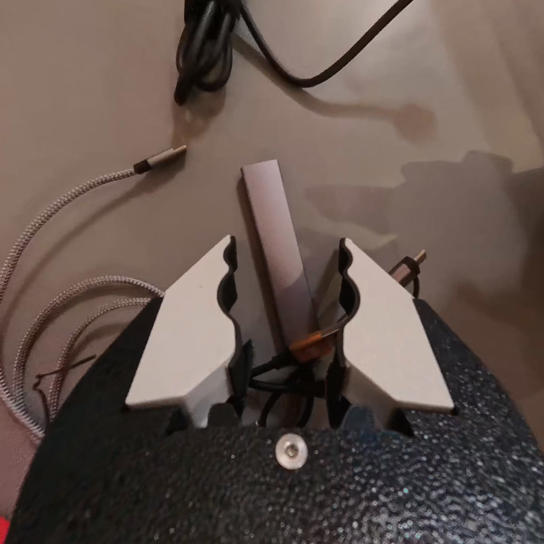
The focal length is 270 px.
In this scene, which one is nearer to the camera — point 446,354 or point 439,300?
point 446,354

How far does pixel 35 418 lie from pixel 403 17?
315 mm

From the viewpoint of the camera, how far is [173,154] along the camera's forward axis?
0.150 meters

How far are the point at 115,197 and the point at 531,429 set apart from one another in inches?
10.94

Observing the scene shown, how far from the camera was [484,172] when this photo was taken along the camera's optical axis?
0.150 metres

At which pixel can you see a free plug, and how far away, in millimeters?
[163,159], 150 millimeters

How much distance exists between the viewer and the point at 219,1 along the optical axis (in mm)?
128

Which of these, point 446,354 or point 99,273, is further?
point 99,273

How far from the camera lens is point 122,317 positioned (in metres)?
0.157

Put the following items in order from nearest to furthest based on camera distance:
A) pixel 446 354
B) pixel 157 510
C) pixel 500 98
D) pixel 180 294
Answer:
1. pixel 157 510
2. pixel 446 354
3. pixel 180 294
4. pixel 500 98

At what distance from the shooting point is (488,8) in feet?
0.491

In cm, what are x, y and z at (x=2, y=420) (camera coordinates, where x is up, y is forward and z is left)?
(-8.1, 16.0, 14.8)

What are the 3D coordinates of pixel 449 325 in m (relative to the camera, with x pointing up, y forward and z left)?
(-0.031, 0.152, -0.106)

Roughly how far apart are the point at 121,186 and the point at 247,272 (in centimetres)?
8.7

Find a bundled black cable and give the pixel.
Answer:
(208,35)

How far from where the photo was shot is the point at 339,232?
0.504ft

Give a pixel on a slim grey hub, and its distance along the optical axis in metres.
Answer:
(270,223), 0.150 metres

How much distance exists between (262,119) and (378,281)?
0.118 metres

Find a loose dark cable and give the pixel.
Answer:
[361,44]

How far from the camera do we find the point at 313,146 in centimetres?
15.4

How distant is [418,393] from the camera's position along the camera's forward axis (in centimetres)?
6.2
